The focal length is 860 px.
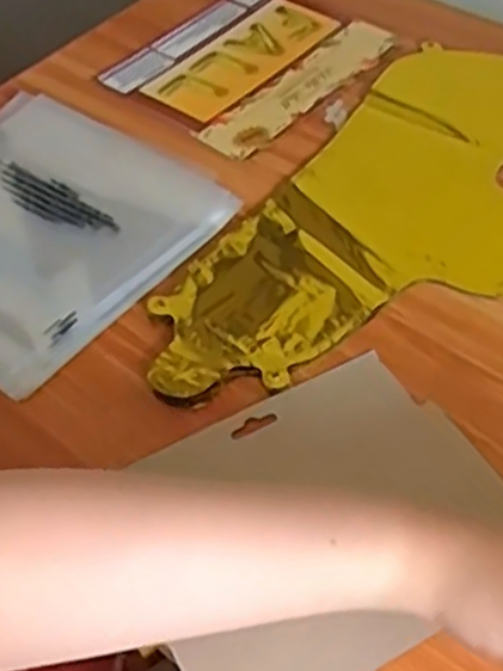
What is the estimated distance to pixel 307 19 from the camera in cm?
74.9

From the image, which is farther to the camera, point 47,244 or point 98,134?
point 98,134

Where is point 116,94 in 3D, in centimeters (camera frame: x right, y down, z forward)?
(-10.6, -18.8, 70.5)

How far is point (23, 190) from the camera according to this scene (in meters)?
0.612

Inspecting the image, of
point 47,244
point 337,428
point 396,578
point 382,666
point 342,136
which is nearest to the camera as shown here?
point 396,578

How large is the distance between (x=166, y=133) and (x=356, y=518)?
40.3cm

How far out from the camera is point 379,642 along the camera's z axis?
15.05 inches

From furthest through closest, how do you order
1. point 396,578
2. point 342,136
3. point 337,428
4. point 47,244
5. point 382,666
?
point 342,136, point 47,244, point 337,428, point 382,666, point 396,578

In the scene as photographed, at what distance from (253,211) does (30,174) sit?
0.554 feet

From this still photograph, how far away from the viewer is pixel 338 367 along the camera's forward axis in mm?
505

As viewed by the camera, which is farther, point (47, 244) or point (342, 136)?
point (342, 136)

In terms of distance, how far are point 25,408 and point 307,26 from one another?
418 millimetres

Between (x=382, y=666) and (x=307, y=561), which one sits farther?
(x=382, y=666)

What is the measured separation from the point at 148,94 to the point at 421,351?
0.325 m

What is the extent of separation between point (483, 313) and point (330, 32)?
0.319 m

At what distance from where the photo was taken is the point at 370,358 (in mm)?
504

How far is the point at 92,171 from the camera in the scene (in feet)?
2.102

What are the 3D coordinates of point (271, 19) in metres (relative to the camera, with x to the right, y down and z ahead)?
(0.017, -0.261, 0.749)

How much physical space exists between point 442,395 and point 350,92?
29.2 centimetres

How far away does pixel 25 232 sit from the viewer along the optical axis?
589 mm

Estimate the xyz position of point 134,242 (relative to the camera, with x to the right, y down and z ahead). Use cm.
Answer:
(-7.7, -6.0, 57.9)

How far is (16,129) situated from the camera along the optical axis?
2.171 ft

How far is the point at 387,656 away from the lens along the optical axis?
1.268 ft
